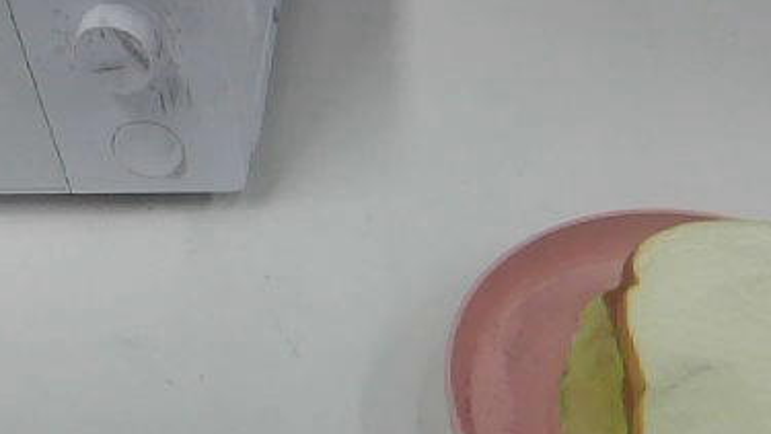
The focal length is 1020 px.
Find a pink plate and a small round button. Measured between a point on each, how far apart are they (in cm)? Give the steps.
Pink plate: pixel (517, 321), depth ≈ 47.7 cm
Small round button: pixel (147, 147), depth ≈ 51.8 cm
Offset in the image plane ≈ 20.1 cm
Depth offset = 51.8 - 47.7 = 4.1 cm
Total distance = √(offset in the image plane² + depth offset²) = √(20.1² + 4.1²) = 20.5 cm
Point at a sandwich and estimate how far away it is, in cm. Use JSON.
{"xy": [732, 373], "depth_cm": 40.0}
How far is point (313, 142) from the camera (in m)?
0.591
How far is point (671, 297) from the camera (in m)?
0.427
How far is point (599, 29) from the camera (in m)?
0.656
